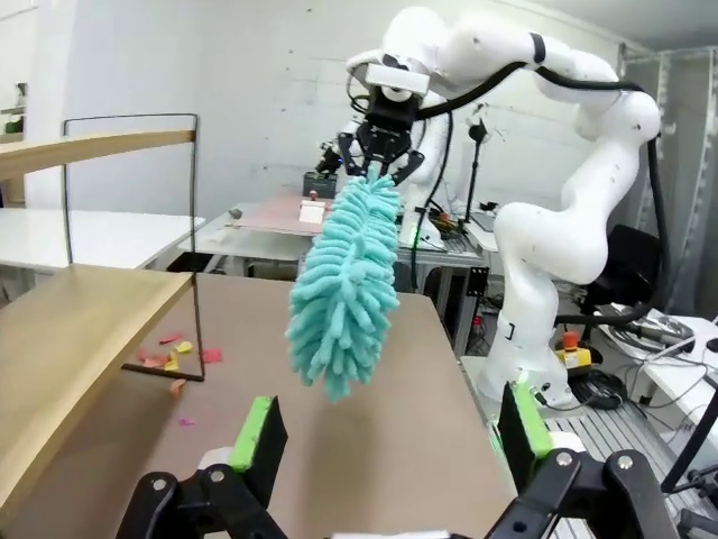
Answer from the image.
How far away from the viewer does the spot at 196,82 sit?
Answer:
Roughly 112.6 inches from the viewpoint.
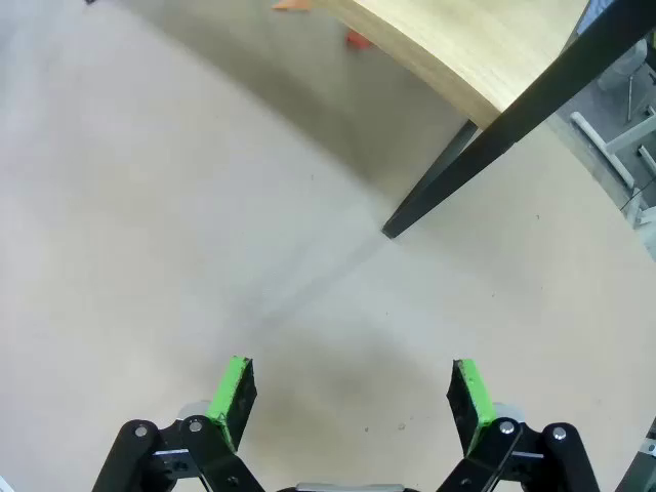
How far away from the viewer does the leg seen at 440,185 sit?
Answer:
Roughly 6.4 inches from the viewpoint.
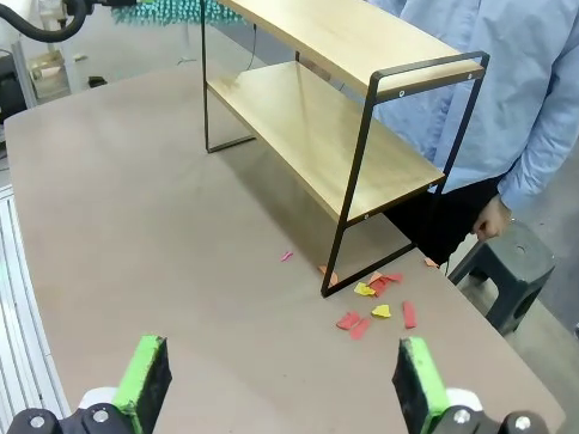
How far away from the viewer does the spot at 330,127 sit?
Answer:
Roughly 26.3 inches from the viewpoint.
